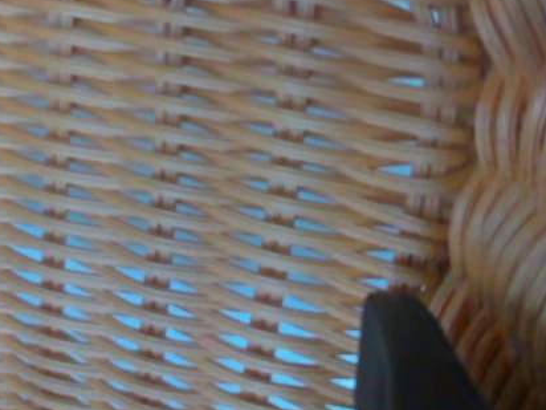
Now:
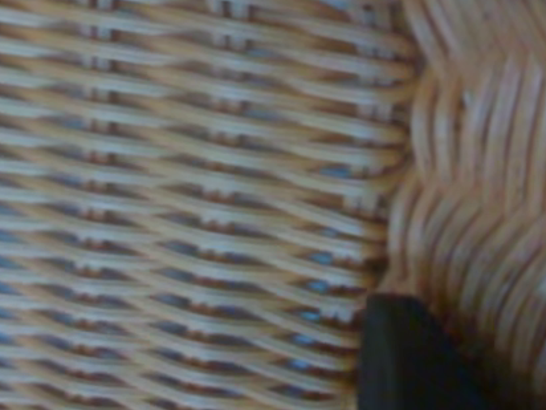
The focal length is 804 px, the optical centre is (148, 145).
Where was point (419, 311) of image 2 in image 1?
on the gripper
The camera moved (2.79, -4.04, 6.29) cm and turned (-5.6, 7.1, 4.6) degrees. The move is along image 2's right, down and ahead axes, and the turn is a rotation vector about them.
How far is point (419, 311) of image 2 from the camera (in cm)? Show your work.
Match in image 1: it moves with the camera, so can't triangulate
Depth ≈ 11.3 cm
